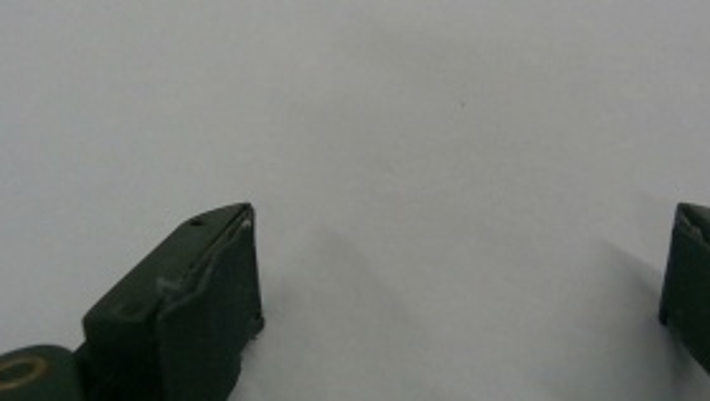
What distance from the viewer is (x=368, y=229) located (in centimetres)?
11.3

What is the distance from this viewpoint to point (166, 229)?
118 millimetres

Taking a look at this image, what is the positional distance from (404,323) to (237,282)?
0.035 meters

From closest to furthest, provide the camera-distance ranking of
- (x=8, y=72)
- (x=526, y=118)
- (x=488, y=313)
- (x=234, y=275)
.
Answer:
(x=234, y=275)
(x=488, y=313)
(x=526, y=118)
(x=8, y=72)

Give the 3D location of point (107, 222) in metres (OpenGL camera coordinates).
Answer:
(-0.051, -0.005, -0.120)

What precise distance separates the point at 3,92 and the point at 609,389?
5.87 inches

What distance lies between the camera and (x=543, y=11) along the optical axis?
0.140 metres

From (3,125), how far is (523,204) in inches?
4.68

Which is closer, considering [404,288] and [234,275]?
[234,275]

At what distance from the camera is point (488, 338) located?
0.328 feet

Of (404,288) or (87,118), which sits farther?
(87,118)

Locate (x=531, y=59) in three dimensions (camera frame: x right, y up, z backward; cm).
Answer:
(4.4, 3.5, -13.2)

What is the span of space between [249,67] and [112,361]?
8.9 centimetres

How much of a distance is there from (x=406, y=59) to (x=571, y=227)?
57mm

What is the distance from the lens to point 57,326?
0.110m

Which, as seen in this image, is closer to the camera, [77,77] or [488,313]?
[488,313]

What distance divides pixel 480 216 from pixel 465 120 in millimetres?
25

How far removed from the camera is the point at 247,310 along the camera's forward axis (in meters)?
0.090

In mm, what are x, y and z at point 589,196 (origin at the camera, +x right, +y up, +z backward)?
(50, 1, -112)

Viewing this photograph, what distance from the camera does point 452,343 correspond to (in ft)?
0.329

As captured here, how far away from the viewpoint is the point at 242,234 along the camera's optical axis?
85mm

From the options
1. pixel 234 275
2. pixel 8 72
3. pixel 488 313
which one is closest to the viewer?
pixel 234 275

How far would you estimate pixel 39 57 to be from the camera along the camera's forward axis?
5.73 inches
